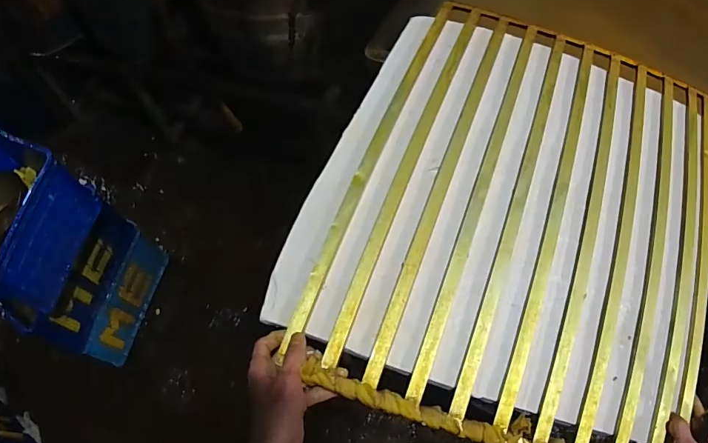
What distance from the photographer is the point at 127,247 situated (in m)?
1.398

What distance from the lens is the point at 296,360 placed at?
1.454ft

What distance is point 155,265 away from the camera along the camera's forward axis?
155.4 cm

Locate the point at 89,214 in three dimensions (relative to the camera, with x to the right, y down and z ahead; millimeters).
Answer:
(-755, -30, 1137)

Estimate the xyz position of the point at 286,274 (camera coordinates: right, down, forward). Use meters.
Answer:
(-0.077, 0.058, 0.514)

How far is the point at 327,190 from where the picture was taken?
55.2cm

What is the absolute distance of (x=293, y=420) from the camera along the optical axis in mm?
406

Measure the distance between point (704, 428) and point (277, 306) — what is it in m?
0.507

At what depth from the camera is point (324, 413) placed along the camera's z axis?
1367 mm

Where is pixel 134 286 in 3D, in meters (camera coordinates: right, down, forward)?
(-0.777, 0.207, 1.455)

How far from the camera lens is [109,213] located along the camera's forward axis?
1.295 meters

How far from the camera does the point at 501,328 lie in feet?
1.514

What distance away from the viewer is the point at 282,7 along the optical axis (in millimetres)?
933
